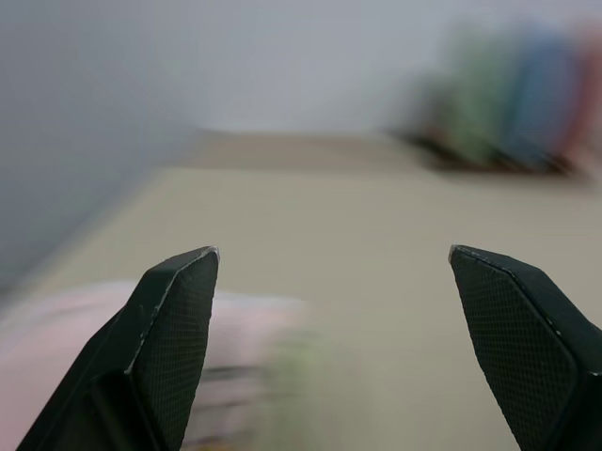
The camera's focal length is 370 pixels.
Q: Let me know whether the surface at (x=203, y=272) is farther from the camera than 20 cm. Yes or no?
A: No
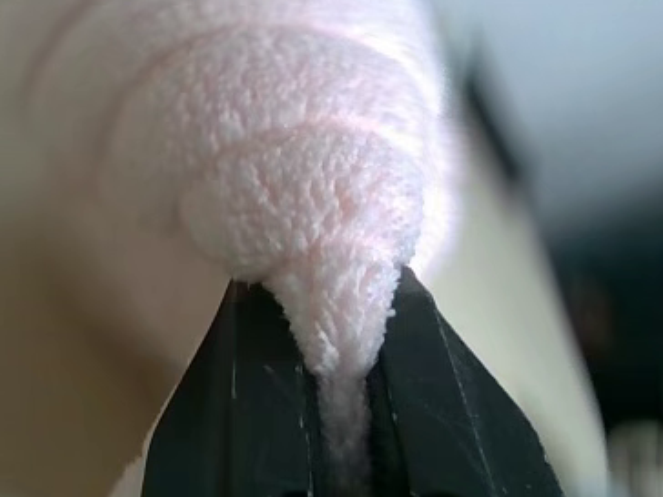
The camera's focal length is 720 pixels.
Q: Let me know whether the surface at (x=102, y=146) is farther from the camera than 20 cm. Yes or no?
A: No
